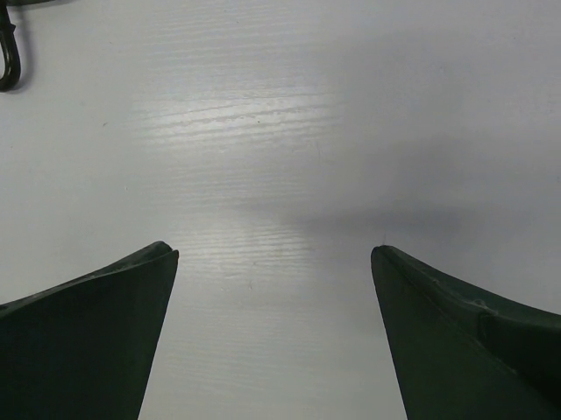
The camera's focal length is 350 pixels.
Give me the range from the camera to the surface at <496, 156>. (in cm)
20.8
What depth would a depth sensor at the camera report for the surface at <463, 157>? (in cm)
21.0
what depth is the surface at <129, 386> at
(in cm)
10.5
Next: the surface at <118, 223> or the surface at <414, 101>, which is closer to the camera?
surface at <414, 101>
Estimate how far from the lens the surface at <210, 272> is. (in cm)
24.8
Depth estimate for the surface at <458, 232>, please. (in cm)
21.9
